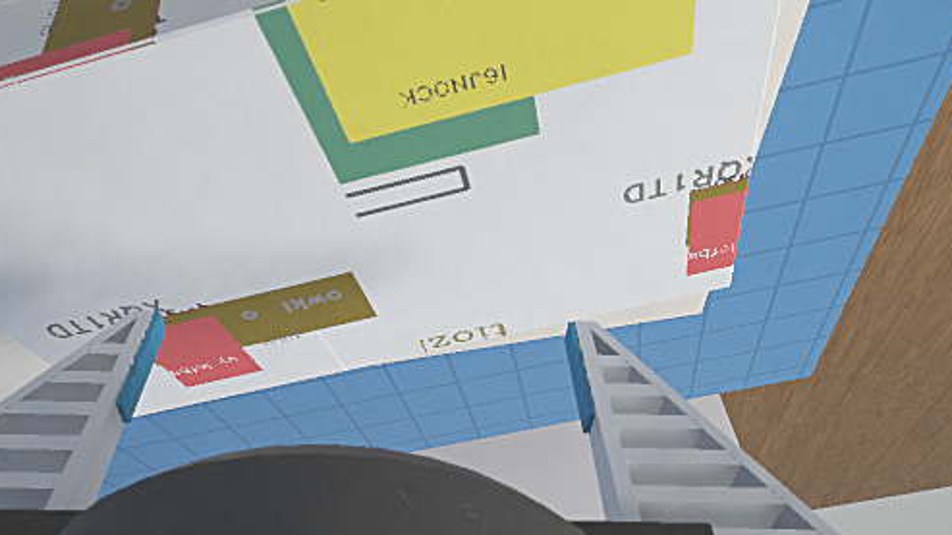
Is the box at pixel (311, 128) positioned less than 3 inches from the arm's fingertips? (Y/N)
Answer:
Y
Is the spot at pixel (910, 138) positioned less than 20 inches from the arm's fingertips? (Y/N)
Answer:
Y
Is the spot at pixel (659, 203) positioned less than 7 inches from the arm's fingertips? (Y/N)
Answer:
Y
